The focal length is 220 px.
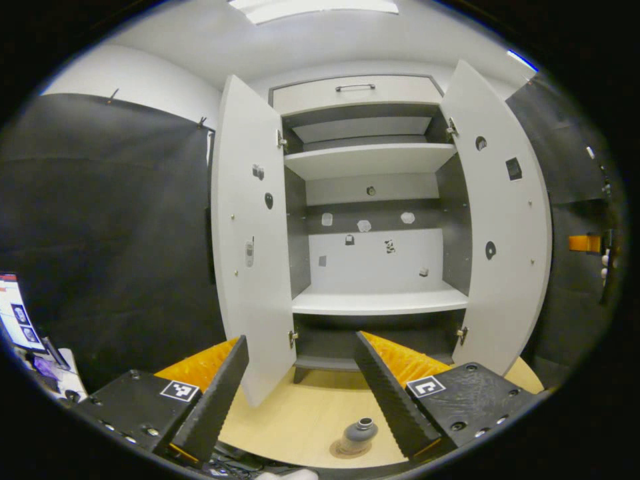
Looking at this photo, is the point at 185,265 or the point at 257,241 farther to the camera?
the point at 185,265

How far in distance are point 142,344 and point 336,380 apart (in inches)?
33.67

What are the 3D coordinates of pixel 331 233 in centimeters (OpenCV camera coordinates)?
(4.1, -2.5, 73.9)

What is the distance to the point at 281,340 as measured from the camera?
0.428m

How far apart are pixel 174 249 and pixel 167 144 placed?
1.975 ft

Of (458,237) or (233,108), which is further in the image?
(458,237)

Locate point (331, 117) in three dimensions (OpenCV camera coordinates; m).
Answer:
(0.042, -0.403, 0.525)

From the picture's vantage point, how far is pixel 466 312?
0.409m

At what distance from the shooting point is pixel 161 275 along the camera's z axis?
75.8cm

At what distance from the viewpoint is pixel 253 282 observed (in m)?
0.344

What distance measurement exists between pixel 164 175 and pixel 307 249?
78.3cm

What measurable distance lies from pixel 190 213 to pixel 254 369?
2.987 ft

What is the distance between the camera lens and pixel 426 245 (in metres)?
0.676

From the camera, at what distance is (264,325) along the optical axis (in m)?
0.366

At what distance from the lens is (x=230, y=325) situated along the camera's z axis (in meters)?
0.270

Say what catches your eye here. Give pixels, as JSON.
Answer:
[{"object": "bottle", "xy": [358, 435]}]

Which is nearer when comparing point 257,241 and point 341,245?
point 257,241

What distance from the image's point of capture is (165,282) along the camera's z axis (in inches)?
30.23
